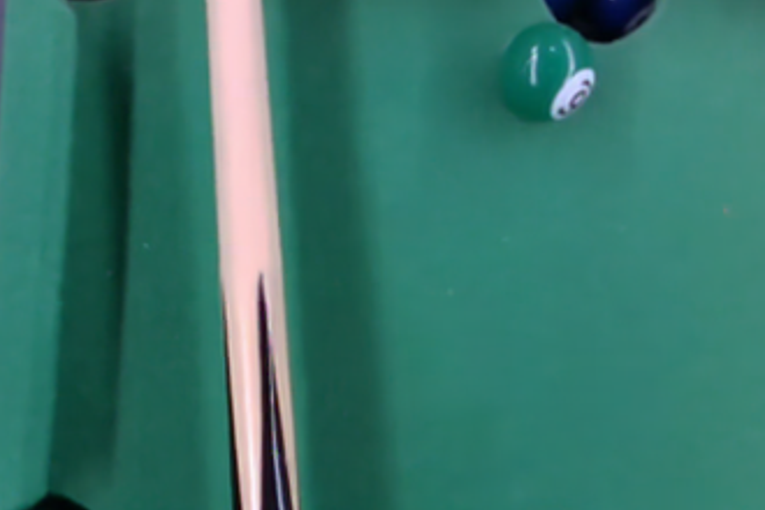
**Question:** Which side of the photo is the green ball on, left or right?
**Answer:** right

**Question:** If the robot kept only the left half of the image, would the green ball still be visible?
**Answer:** no

